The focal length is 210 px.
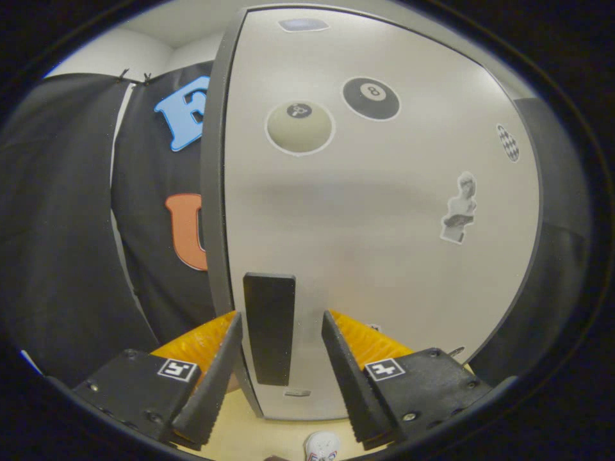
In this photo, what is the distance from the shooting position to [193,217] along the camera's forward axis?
62.2 cm

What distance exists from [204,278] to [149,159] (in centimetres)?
56.6

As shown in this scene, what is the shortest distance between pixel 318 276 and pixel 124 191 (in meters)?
0.86

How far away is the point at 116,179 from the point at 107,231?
24.5 centimetres

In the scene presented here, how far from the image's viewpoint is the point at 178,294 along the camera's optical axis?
66.3 centimetres

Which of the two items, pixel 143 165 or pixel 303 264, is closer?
pixel 303 264

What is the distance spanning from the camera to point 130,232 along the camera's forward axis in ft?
2.00

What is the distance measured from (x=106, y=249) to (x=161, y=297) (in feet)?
1.07

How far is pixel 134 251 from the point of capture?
61.7 cm

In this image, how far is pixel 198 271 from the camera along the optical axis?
2.167ft

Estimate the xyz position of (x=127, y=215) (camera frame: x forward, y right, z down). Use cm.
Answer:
(59.6, -69.1, -7.8)

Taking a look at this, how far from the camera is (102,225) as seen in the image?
0.51 metres

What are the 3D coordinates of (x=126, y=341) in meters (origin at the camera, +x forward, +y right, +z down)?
(0.529, -0.778, 0.567)

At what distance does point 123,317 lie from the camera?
0.55 meters

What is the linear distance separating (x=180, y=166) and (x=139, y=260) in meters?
0.45

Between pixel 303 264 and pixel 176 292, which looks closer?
pixel 303 264

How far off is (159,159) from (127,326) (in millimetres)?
822

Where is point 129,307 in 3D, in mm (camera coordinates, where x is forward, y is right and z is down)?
(596, -747, 378)

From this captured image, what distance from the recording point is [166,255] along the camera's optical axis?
64.0 centimetres

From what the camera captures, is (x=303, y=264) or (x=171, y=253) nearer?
(x=303, y=264)

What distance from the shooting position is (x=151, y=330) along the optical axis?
675mm
